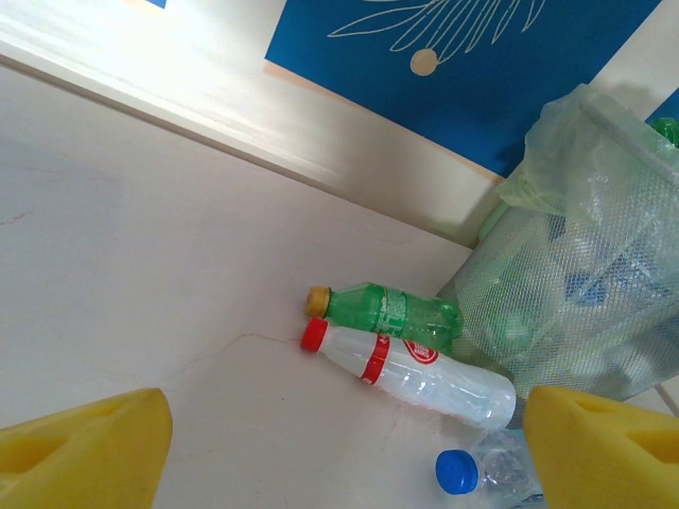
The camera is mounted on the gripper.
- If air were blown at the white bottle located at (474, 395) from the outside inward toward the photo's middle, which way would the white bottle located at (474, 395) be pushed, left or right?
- Left
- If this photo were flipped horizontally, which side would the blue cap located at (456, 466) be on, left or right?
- Left
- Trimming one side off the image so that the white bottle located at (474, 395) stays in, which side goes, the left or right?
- Left
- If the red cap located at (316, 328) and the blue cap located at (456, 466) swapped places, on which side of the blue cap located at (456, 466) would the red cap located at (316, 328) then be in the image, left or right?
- Right
